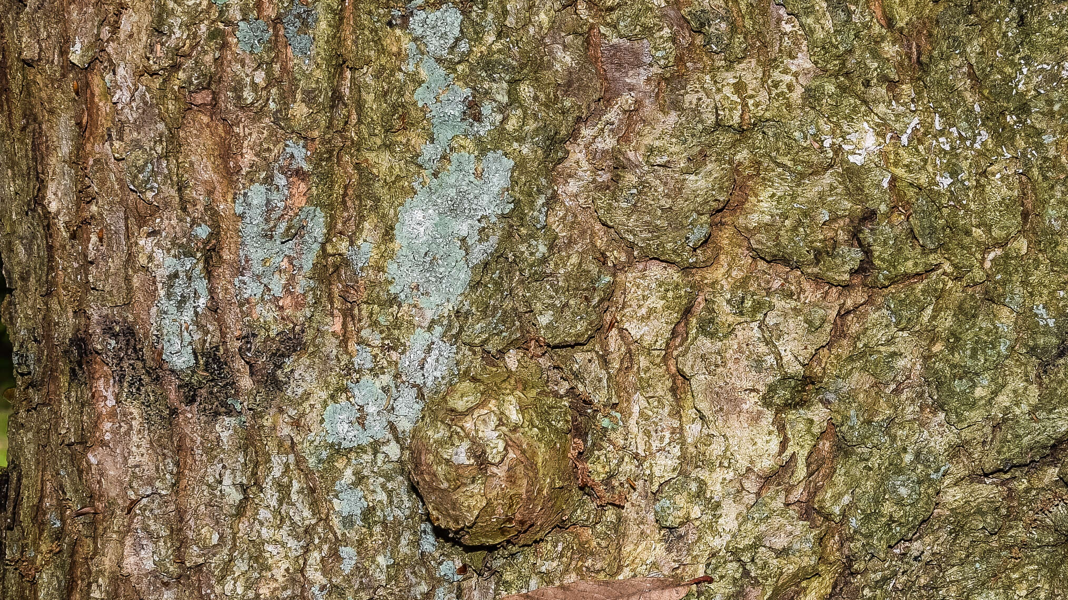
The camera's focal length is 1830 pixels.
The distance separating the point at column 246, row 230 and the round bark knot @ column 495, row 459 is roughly 13.2 cm.
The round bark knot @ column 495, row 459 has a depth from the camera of 67.0 cm.
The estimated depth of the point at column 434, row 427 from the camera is 67.8 cm.
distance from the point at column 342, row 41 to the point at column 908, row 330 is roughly 24.2 cm
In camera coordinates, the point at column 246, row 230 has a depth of 70.1 cm.
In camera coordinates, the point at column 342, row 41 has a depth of 69.7 cm.
